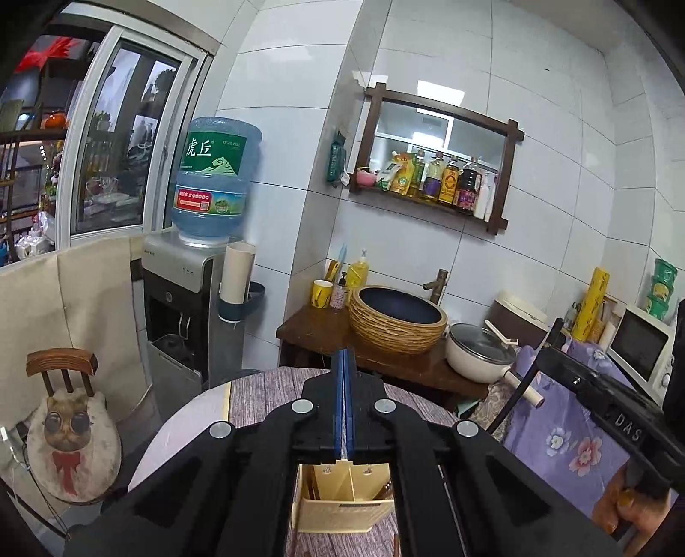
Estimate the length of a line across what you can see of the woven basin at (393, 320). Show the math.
Actual size ~ 34.4 cm
Edges: (349, 305), (440, 336)
Size in pixels = sqrt((440 - 349)**2 + (336 - 305)**2) = 96 px
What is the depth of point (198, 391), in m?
0.79
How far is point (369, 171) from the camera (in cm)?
106.7
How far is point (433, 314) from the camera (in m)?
1.04
